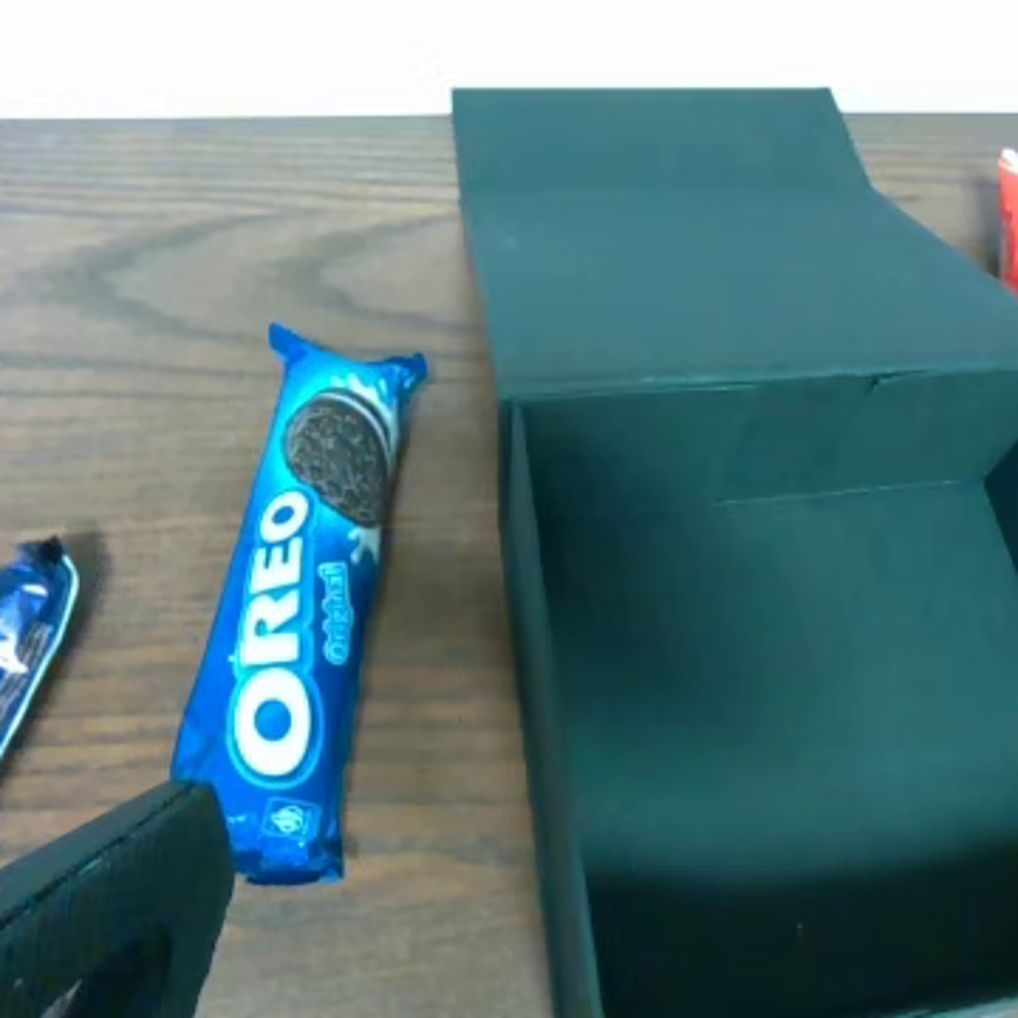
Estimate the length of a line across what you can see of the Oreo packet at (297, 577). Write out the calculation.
Real span ≈ 16.6 cm
Edge pixels: (246, 877), (335, 356)
Span in the image = √((335 - 246)² + (877 - 356)²) = 529 px
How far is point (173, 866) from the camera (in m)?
0.086
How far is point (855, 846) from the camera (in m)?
0.298
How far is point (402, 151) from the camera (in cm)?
42.7
